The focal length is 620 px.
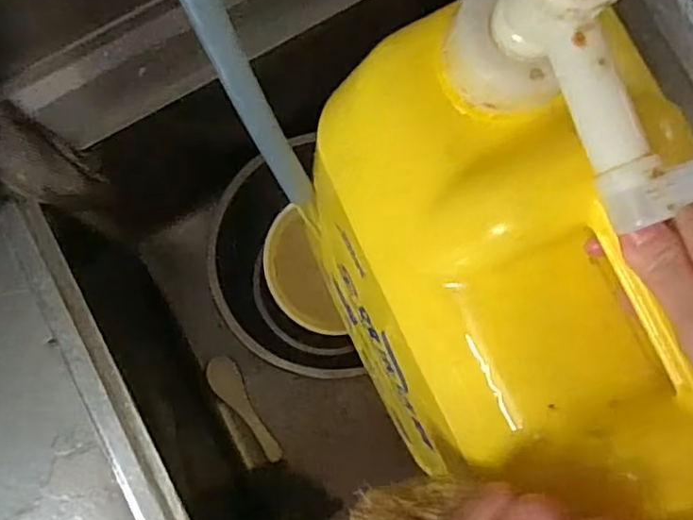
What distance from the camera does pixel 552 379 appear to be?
0.33 m

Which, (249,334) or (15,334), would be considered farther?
(249,334)

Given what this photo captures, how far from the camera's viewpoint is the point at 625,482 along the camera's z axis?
11.72 inches

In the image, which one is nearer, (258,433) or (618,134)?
(618,134)

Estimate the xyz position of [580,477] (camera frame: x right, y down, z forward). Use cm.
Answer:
(11.1, 10.5, 30.8)

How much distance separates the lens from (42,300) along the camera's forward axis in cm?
48.5

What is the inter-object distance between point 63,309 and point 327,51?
31.0 centimetres

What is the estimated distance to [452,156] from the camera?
32.9 centimetres

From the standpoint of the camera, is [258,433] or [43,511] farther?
[258,433]

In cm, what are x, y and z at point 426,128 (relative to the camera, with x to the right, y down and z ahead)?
(3.9, -6.6, 33.3)

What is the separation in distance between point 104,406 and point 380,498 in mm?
245

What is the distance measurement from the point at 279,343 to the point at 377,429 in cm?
16.8

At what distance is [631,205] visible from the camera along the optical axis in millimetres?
264

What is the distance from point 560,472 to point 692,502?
0.177 feet

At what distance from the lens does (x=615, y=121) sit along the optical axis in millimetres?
267

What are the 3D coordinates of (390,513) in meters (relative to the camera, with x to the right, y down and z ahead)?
(0.024, 0.142, 0.343)

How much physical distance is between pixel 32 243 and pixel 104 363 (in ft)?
0.38

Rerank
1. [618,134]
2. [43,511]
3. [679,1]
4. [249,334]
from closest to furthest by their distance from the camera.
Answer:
[618,134] → [43,511] → [679,1] → [249,334]

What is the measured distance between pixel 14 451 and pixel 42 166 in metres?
0.23

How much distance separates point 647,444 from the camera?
30.2 centimetres

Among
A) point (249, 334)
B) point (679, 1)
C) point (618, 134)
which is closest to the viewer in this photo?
point (618, 134)

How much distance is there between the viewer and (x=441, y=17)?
0.33 metres

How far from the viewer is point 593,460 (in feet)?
1.02
